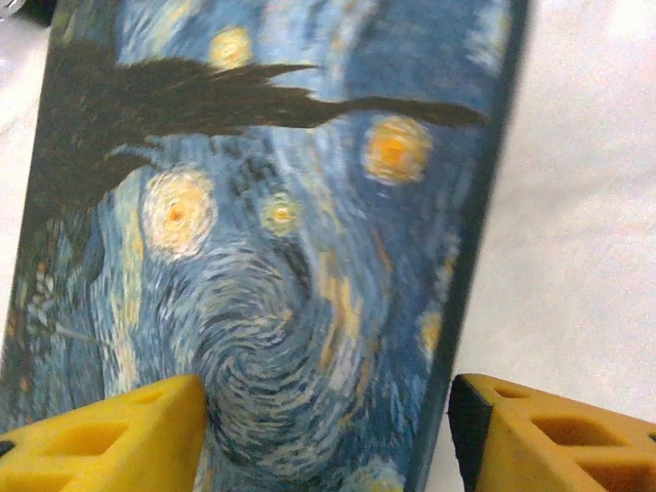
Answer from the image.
**Question:** Tell me if the blue box near [278, 226] is nearer to the camera than 20 cm. Return JSON.
**Answer:** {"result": true}

**Question:** What depth does the camera see the point at [17, 178] at? Answer in centimeters. Roughly is fine. Return JSON.
**Answer:** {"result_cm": 24}

**Question:** Taking depth into account, what's the distance between the blue box near [278, 226] and the point at [455, 394]? Answer in centimeters. Roughly is fine. Return JSON.
**Answer:** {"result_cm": 5}

**Question:** Looking at this photo, what's the depth of the point at [637, 40]? Answer in centimeters. Roughly is fine. Return JSON.
**Answer:** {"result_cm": 12}

**Question:** From the camera, how far is the point at [583, 420]? Answer in centimeters. Roughly is fine. Return JSON.
**Answer:** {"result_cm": 7}

**Question:** Can you see whether the point at [171, 385] or the point at [520, 179] is farther from the camera? Return JSON.
**Answer:** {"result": "point at [520, 179]"}

**Question:** In three-dimensional space, how far apart are the point at [171, 385] and the point at [637, 40]? Answer in centimeters. Roughly is fine. Return JSON.
**Answer:** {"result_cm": 16}

